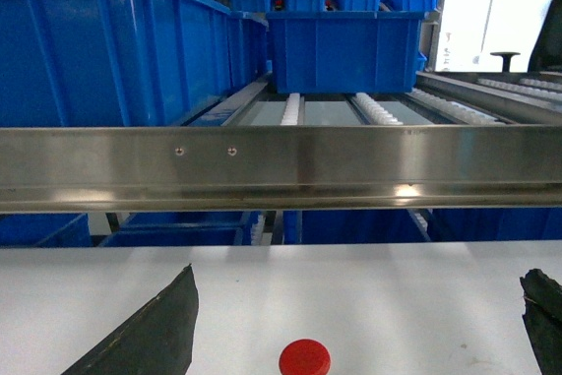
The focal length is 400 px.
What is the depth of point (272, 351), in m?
0.387
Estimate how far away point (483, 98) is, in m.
0.779
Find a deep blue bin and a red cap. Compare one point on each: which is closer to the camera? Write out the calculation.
Deep blue bin: at (107, 45), depth ≈ 38.9 cm
Red cap: at (304, 360), depth ≈ 29.2 cm
Compare the depths: 29.2 < 38.9
Closer to the camera: red cap
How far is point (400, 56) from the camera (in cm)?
87.6
